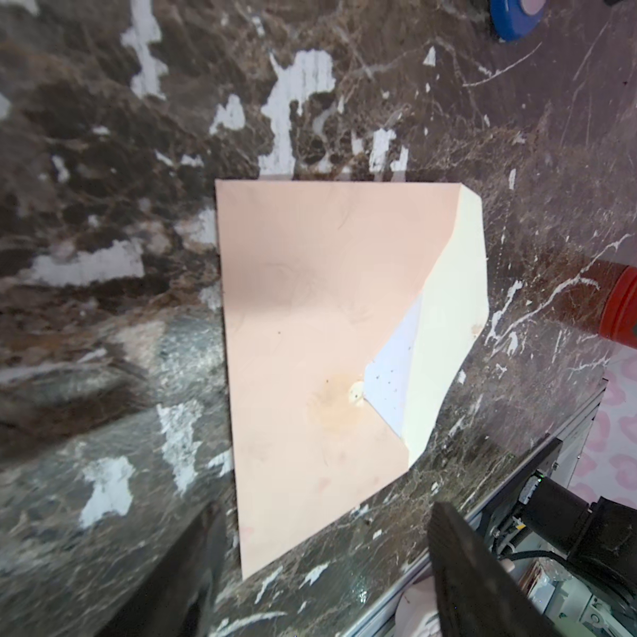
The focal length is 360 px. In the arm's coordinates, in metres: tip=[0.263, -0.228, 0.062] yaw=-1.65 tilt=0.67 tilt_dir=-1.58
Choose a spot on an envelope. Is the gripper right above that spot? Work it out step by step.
Envelope: pixel (299, 303)
Going straight down, the gripper lands at: (232, 415)
Error right in the image ≈ 0.029 m
Error up in the image ≈ 0.034 m
Image right, in the arm's axes = (cos(yaw), sin(yaw)) = (cos(-1.65), sin(-1.65)) = (-0.079, -0.997)
Image up, in the arm's axes = (-sin(yaw), cos(yaw)) = (0.997, -0.079)
Move = error right × image right + error up × image up = 0.029 × (-0.079, -0.997) + 0.034 × (0.997, -0.079) = (0.032, -0.032) m
Target = tip + move = (0.263, -0.228) + (0.032, -0.032) = (0.295, -0.260) m
Length of the move = √(0.032² + (-0.032)²) = 0.045 m
Lined up (within 0.02 m)? 0.045 ≥ 0.02, so no
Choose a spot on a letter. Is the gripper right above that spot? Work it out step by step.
Letter: pixel (393, 369)
Going straight down, the gripper lands at: (232, 415)
Error right in the image ≈ 0.086 m
Error up in the image ≈ -0.013 m, ignoring height (the point only appears above the landing spot because of the viewpoint)
Image right, in the arm's axes = (cos(yaw), sin(yaw)) = (cos(-1.65), sin(-1.65)) = (-0.079, -0.997)
Image up, in the arm's axes = (-sin(yaw), cos(yaw)) = (0.997, -0.079)
Move = error right × image right + error up × image up = 0.086 × (-0.079, -0.997) + (-0.013) × (0.997, -0.079) = (-0.020, -0.085) m
Target = tip + move = (0.263, -0.228) + (-0.020, -0.085) = (0.243, -0.313) m
Length of the move = √((-0.020)² + (-0.085)²) = 0.087 m
Lined up (within 0.02 m)? 0.087 ≥ 0.02, so no
